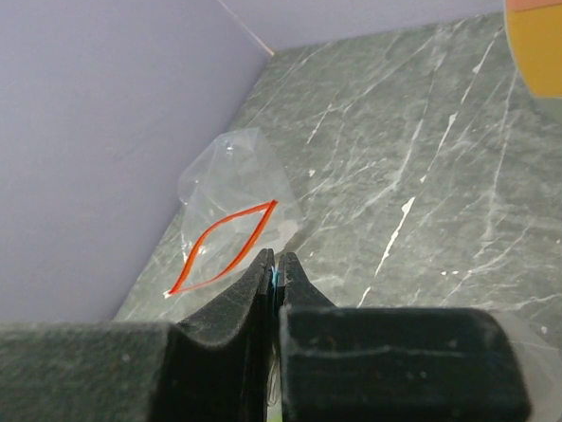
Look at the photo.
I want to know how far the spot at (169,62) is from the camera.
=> roughly 74.7cm
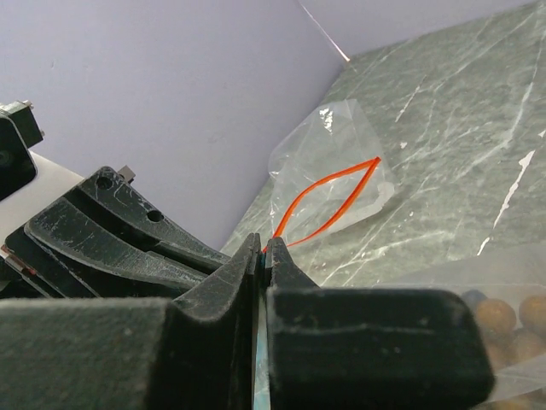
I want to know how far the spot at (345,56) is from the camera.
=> roughly 85.8cm
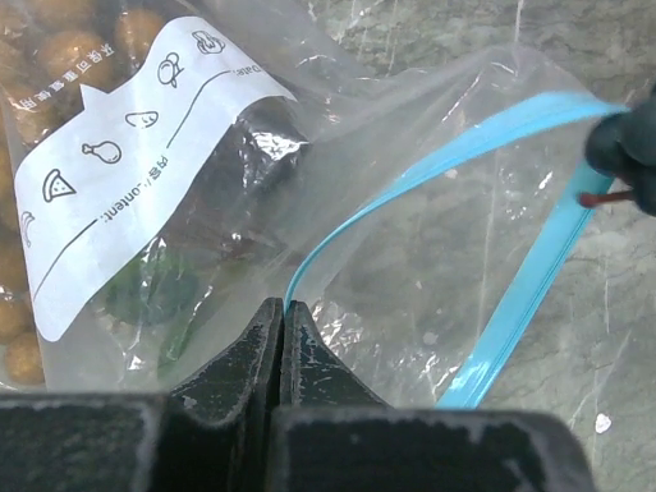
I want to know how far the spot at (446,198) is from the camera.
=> roughly 28.5cm
